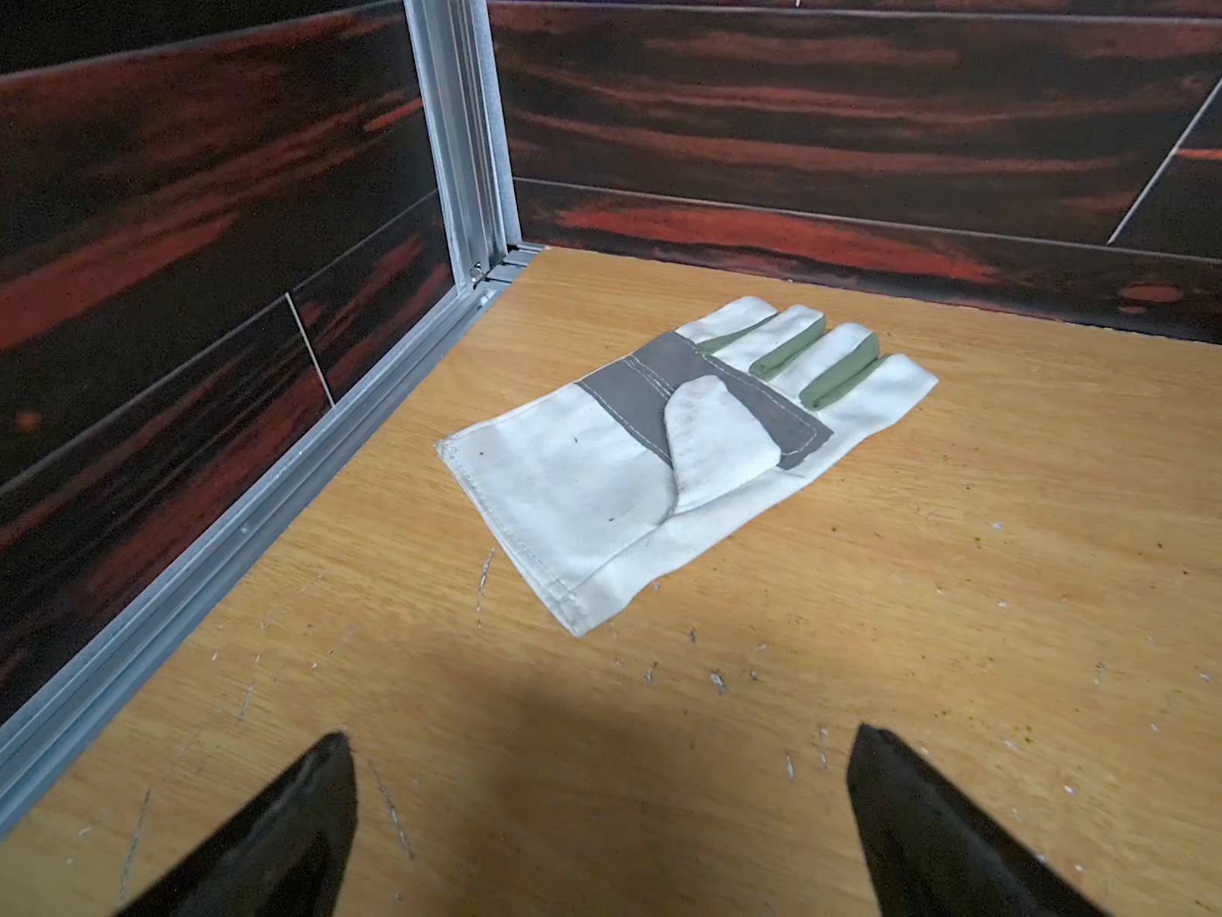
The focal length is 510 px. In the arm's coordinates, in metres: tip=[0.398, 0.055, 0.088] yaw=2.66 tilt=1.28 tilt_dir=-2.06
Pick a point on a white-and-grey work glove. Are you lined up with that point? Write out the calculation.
White-and-grey work glove: at (679, 445)
Going straight down, the gripper lands at: (590, 859)
Gap right in the picture: about 0.045 m
Gap up in the picture: about 0.156 m
Picture right, in the arm's axes = (cos(yaw), sin(yaw)) = (cos(2.66), sin(2.66)) = (-0.886, 0.463)
Picture up, in the arm's axes = (-sin(yaw), cos(yaw)) = (-0.463, -0.886)
Move = gap right * picture right + gap up * picture up = 0.045 * (-0.886, 0.463) + 0.156 * (-0.463, -0.886) = (-0.112, -0.117) m
Target = tip + move = (0.398, 0.055) + (-0.112, -0.117) = (0.286, -0.062) m
Distance to move = sqrt((-0.112)^2 + (-0.117)^2) = 0.162 m
Lined up (within 0.02 m)? 0.162 >= 0.02, so no
